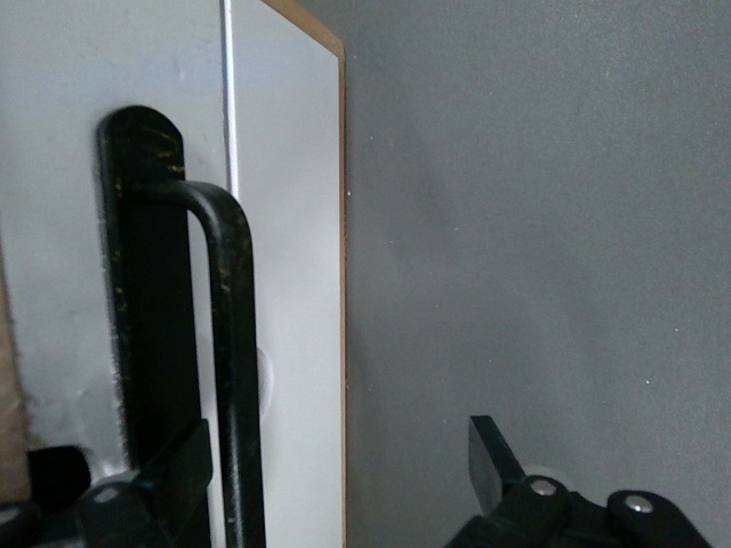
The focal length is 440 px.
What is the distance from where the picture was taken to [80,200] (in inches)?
4.39

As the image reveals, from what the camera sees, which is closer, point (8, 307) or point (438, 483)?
point (8, 307)

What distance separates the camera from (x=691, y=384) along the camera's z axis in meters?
0.23

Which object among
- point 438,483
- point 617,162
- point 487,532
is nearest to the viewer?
point 487,532

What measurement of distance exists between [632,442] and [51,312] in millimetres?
278

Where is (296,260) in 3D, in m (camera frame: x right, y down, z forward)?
(-0.036, -0.009, 0.219)

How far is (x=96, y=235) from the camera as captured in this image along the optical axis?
0.12m

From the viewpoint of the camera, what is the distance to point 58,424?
4.36 inches

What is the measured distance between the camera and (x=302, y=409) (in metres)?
0.23

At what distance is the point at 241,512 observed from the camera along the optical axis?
0.13m

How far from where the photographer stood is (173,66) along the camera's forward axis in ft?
0.45

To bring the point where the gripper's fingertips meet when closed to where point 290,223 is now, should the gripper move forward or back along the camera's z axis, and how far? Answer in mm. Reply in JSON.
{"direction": "forward", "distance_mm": 47}

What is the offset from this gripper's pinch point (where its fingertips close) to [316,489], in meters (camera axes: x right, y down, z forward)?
(-0.021, 0.063, 0.098)

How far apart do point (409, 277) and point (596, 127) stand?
0.425 feet

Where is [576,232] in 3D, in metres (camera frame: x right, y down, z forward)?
(0.112, -0.025, 0.238)

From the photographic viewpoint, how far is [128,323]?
123 millimetres

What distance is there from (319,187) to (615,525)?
0.639 ft

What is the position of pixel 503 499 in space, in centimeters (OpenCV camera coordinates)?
(3.2, 5.2, 10.3)

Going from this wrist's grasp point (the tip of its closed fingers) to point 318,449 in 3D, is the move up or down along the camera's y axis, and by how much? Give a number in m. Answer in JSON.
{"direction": "down", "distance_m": 0.038}

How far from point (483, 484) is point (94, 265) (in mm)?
126

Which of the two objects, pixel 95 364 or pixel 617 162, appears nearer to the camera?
pixel 95 364

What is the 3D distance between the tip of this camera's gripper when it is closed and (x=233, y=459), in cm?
4.8

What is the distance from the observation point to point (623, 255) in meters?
0.23

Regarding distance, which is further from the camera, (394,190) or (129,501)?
(394,190)

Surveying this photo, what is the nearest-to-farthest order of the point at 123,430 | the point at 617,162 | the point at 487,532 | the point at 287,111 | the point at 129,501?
the point at 487,532, the point at 129,501, the point at 123,430, the point at 287,111, the point at 617,162

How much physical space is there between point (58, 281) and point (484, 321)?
213mm

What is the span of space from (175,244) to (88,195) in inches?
1.16
